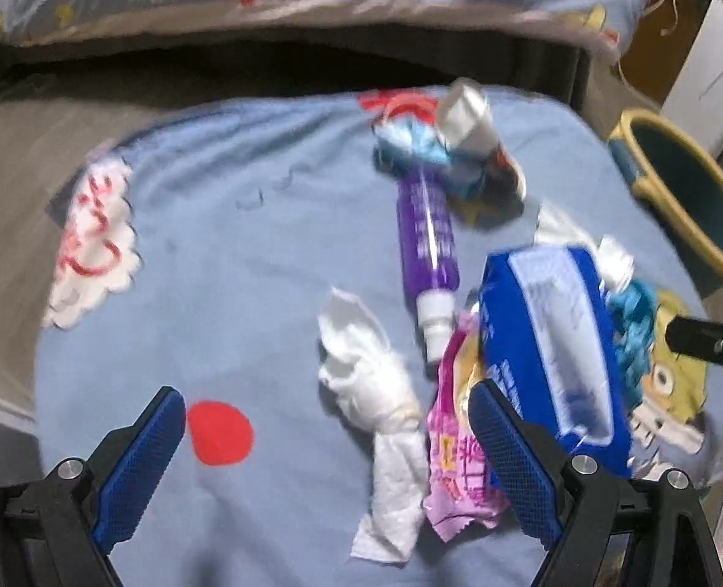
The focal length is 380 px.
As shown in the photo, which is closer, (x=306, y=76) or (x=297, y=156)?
(x=297, y=156)

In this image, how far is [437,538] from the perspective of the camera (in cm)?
15.9

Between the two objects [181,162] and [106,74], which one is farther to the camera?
[106,74]

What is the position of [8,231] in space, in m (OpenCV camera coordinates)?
(-0.685, -0.119, 0.488)

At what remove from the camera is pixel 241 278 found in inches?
8.74

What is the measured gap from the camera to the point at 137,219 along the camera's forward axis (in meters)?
0.23

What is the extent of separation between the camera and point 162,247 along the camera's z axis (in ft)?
0.74

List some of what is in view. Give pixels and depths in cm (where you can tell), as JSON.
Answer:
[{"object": "purple tube", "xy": [427, 243], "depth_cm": 21.7}, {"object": "brown cabinet", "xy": [654, 34]}, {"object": "blue wipes pack", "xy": [550, 335], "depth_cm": 17.4}, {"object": "pink wrapper", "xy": [458, 470], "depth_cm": 16.2}, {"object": "blue cartoon cloth", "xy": [218, 273], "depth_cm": 22.1}, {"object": "white tissue", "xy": [378, 396], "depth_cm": 16.6}]

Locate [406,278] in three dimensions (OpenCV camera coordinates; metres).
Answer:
(0.027, -0.009, 0.226)

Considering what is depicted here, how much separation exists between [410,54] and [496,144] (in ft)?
1.37

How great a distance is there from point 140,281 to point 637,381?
31.7 cm

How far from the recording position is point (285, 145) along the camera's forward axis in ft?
0.90

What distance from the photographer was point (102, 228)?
0.699 feet

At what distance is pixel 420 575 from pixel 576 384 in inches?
4.78

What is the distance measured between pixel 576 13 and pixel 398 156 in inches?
12.35

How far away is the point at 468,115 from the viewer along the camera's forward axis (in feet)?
0.76

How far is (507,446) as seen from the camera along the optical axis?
88 mm

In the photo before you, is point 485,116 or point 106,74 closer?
point 485,116
